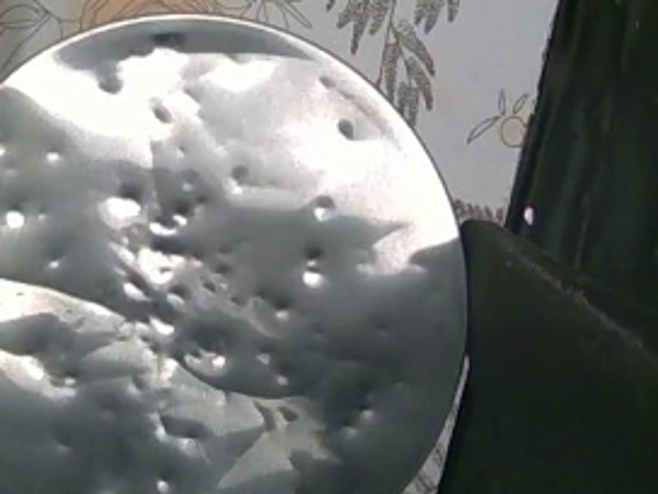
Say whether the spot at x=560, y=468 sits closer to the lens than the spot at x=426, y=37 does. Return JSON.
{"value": true}
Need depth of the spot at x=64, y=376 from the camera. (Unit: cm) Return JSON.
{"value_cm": 13.0}
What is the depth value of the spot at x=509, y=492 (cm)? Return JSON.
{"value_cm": 13.5}
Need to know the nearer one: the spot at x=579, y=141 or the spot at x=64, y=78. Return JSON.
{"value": "spot at x=64, y=78"}
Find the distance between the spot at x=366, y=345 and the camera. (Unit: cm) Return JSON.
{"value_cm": 13.8}
